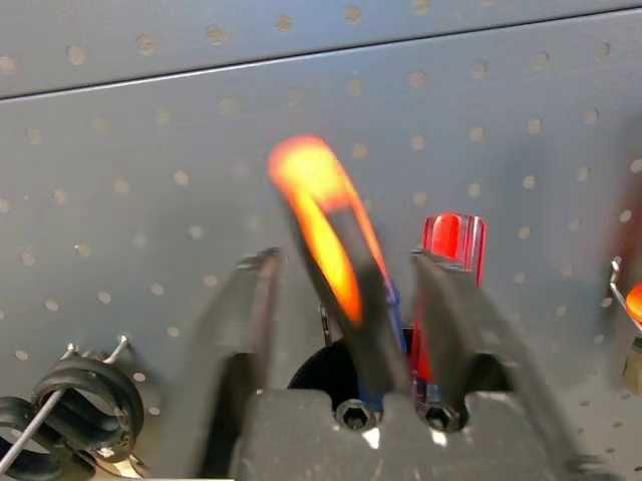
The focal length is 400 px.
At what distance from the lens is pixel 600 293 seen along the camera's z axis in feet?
0.66

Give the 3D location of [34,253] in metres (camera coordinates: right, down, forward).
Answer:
(-0.121, 0.005, 0.167)

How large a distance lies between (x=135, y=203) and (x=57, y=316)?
70mm

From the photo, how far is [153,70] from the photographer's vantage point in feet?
0.47

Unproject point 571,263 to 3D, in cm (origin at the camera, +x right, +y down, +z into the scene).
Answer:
(12.4, 1.1, 19.1)

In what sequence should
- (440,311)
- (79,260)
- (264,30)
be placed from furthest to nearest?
1. (79,260)
2. (264,30)
3. (440,311)

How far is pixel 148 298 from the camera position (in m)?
0.18

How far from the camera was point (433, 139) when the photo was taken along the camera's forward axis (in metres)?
0.16

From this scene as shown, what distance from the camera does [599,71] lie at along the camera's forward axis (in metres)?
0.15

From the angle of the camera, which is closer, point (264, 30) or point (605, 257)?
point (264, 30)

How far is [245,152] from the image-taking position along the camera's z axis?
0.16 m

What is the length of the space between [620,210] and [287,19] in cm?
17.0

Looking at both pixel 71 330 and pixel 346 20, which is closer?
pixel 346 20

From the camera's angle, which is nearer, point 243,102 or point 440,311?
point 440,311

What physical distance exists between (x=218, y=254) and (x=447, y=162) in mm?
106

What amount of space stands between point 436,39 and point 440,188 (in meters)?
0.06

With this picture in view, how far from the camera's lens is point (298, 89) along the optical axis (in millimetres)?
149

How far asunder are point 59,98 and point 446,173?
153mm

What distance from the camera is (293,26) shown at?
0.14 metres

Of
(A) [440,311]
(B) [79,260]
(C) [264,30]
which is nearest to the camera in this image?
(A) [440,311]

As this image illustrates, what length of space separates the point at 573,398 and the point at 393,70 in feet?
0.71

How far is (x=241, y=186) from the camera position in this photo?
0.533 feet

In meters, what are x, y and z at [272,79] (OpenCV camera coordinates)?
(-0.017, -0.060, 0.147)
